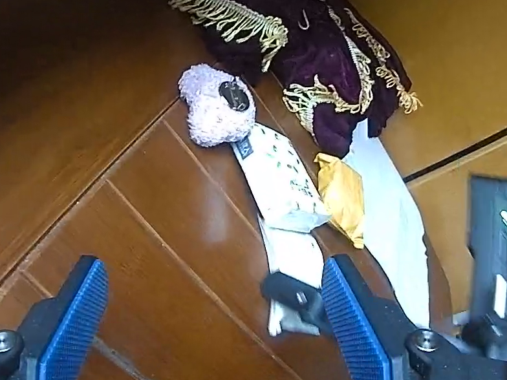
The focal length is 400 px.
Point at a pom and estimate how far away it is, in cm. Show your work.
Location: (215, 112)
Edge pixels: (211, 66), (225, 143)
Apparent size = √((225 - 211)² + (143 - 66)²) = 78 px
True size ≈ 5.2 cm
Distance from the camera = focal length × true size / apparent size = 400 × 5.2 / 78 = 26.7 cm
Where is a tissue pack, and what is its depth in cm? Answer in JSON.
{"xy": [279, 180], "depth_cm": 25.1}
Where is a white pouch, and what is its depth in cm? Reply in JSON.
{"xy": [289, 251], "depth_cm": 26.3}
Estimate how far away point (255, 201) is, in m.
0.274
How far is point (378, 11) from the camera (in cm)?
55.0
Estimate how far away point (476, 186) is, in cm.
15.7
